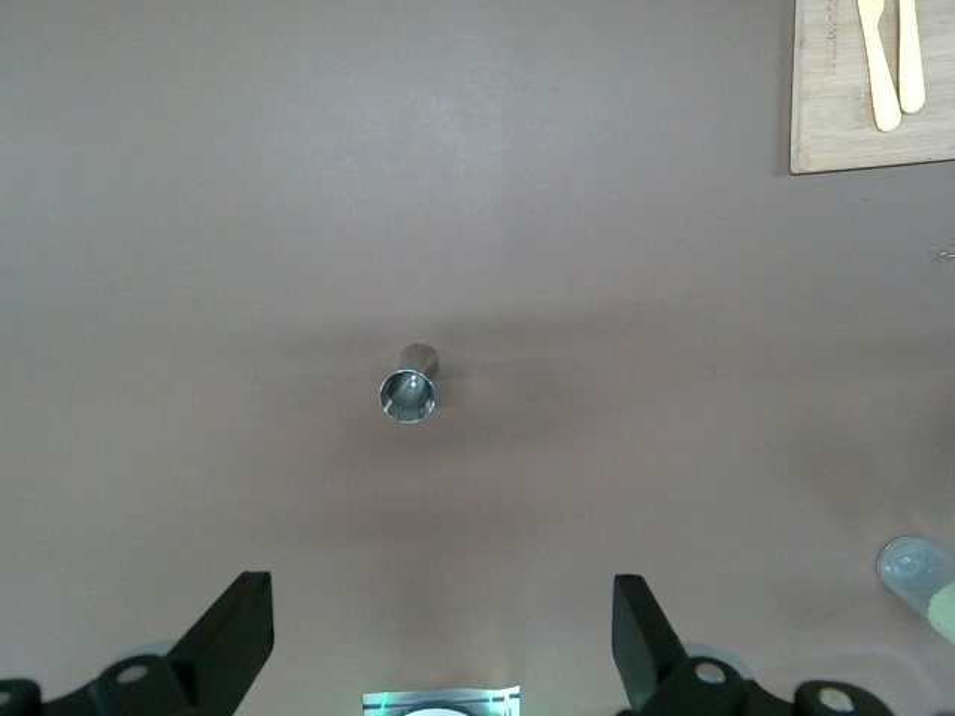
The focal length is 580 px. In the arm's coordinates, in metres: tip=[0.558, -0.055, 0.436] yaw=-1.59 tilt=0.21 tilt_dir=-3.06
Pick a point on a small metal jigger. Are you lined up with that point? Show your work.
Small metal jigger: pixel (408, 390)
Spot straight below the gripper: (461, 300)
Gap right in the image ≈ -0.048 m
Gap up in the image ≈ -0.061 m
Image right, in the arm's axes = (cos(yaw), sin(yaw)) = (cos(-1.59), sin(-1.59)) = (-0.019, -1.000)
Image up, in the arm's axes = (-sin(yaw), cos(yaw)) = (1.000, -0.019)
Move = gap right × image right + gap up × image up = -0.048 × (-0.019, -1.000) + (-0.061) × (1.000, -0.019) = (-0.060, 0.049) m
New position = tip + move = (0.558, -0.055) + (-0.060, 0.049) = (0.498, -0.006) m
Distance to move = √((-0.060)² + 0.049²) = 0.077 m
Lined up (within 0.02 m)? 0.077 ≥ 0.02, so no
